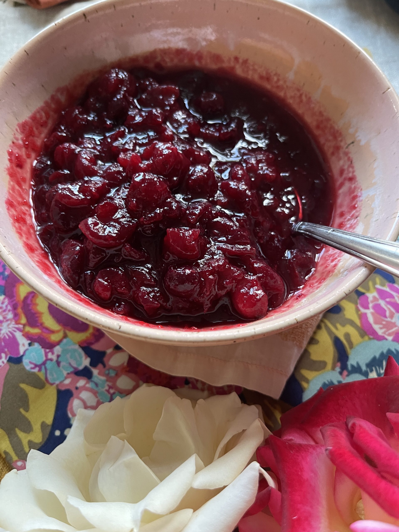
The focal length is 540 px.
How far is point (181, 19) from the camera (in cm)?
29.3
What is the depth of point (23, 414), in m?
0.259
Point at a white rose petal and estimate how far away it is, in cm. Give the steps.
Location: (123, 474)
Edge pixels: (107, 443), (139, 501)
Apparent size = √((139 - 107)² + (501 - 443)²) = 66 px
Physical size ≈ 2.7 cm
Distance = focal length × physical size / apparent size = 540 × 2.7 / 66 = 22.1 cm
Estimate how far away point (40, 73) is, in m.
0.274
